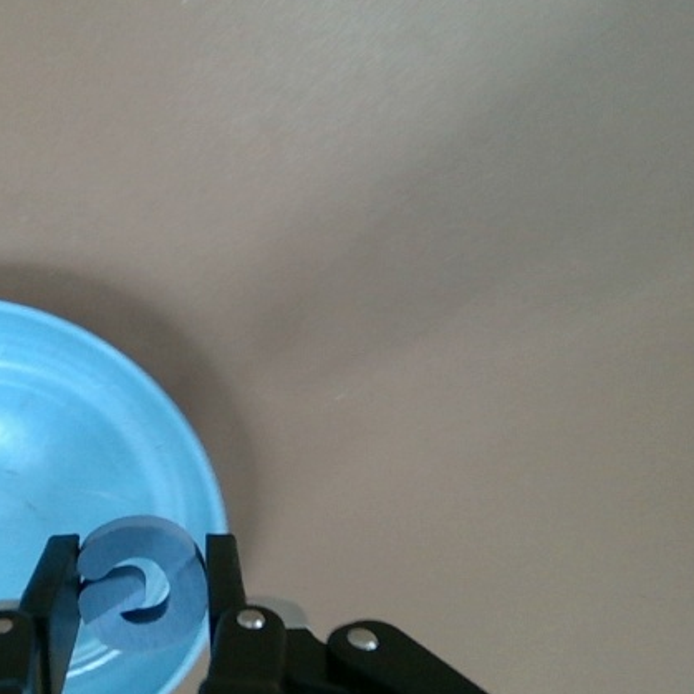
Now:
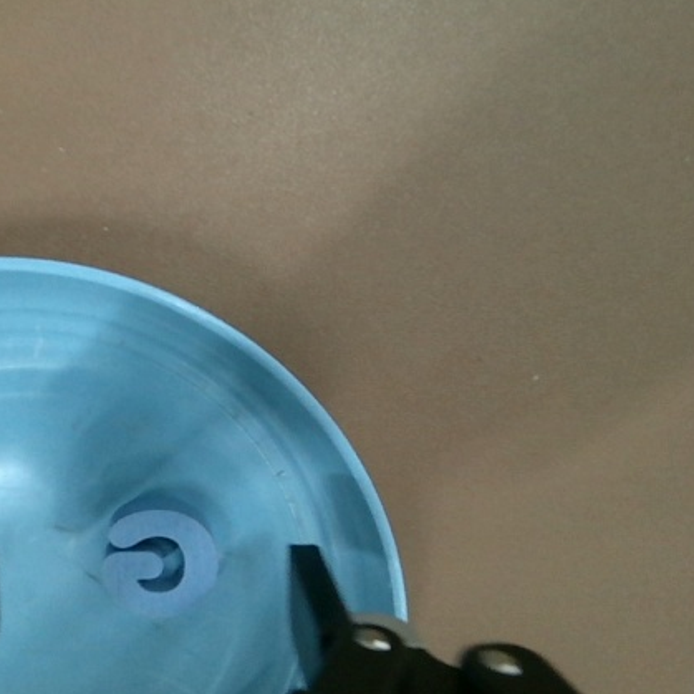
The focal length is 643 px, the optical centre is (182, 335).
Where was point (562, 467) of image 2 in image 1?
[357, 461]
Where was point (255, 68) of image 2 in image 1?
[159, 173]
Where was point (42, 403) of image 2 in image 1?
[2, 388]
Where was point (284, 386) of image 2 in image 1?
[153, 395]
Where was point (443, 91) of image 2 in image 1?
[287, 199]
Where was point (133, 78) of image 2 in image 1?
[75, 173]
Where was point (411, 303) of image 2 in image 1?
[258, 341]
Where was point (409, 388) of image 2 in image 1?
[254, 398]
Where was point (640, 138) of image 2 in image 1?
[422, 241]
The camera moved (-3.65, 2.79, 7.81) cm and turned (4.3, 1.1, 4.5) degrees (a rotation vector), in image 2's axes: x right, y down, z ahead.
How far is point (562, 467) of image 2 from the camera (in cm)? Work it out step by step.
Match in image 1: (357, 461)
Lens distortion: small
Without the rotation = (357, 461) rotated by (-4.3, -1.1, -4.5) degrees = (358, 497)
Disparity in x = 358 - 562 = -204 px
Pixels from centre = 358 - 182 = 176 px
Depth = (focal length * move right - pixels from centre * move ahead) / disparity = (643 * (-3.65) - 176 * 7.81) / (-204) = (-2346.95 - 1374.56) / (-204) = -3721.51 / (-204) = 18.2 cm
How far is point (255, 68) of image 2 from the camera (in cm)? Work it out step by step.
Match in image 1: (159, 173)
Lens distortion: small
Without the rotation = (159, 173) rotated by (-4.3, -1.1, -4.5) degrees = (137, 226)
Disparity in y = 226 - 68 = 158 px
Pixels from centre = 226 - 335 = -109 px
Depth = (focal length * move down - pixels from centre * move ahead) / disparity = (643 * 2.79 - (-109) * 7.81) / 158 = (1793.97 - (-851.29)) / 158 = 2645.26 / 158 = 16.7 cm
